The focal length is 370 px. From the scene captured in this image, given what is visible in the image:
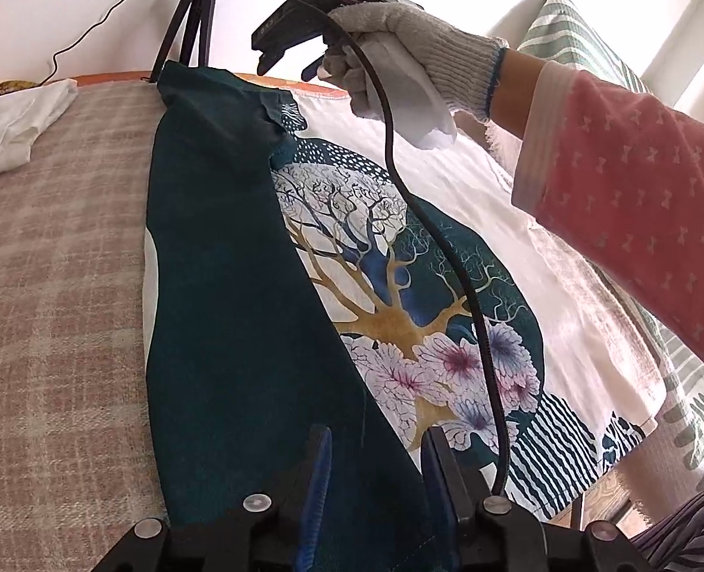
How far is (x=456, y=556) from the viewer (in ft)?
0.188

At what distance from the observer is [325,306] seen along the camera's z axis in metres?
0.210

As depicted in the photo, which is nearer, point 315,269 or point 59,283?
point 59,283

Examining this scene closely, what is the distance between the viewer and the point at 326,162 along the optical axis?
34.0cm

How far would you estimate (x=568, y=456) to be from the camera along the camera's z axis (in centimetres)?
19.5

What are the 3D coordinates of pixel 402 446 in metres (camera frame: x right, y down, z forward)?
(0.024, 0.076, 0.161)

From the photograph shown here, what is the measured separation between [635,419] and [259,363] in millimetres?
322

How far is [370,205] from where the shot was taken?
308 millimetres

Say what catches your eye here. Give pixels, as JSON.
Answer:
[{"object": "black cable", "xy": [460, 268]}, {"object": "checked blanket", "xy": [10, 343]}]

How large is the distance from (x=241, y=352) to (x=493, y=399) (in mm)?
150

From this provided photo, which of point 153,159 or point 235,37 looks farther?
point 235,37

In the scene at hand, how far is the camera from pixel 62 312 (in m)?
0.149

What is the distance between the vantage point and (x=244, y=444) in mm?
138

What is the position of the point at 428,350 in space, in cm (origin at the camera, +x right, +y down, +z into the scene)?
(4.6, 3.8, 21.3)

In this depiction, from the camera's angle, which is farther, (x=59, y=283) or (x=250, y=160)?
(x=250, y=160)

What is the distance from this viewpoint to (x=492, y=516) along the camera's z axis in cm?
6.4

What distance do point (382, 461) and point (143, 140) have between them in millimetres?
324

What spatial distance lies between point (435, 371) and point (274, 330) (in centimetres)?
9.5
